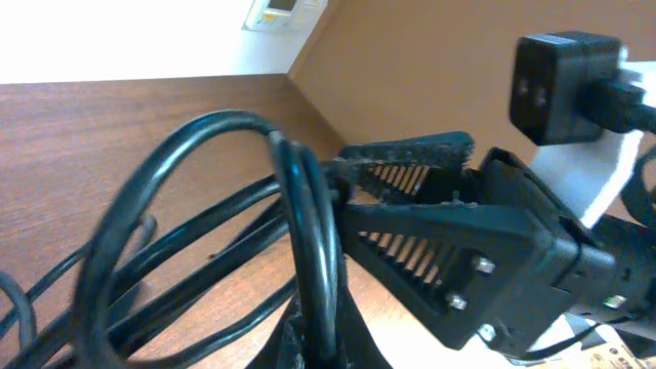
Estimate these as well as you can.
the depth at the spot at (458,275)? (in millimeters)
about 136 mm

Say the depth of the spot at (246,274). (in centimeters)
about 51.6 cm

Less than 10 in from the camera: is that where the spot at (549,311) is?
yes

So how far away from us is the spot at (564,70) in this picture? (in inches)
about 4.9 in

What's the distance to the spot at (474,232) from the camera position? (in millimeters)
about 125 mm

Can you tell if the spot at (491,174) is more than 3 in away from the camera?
yes

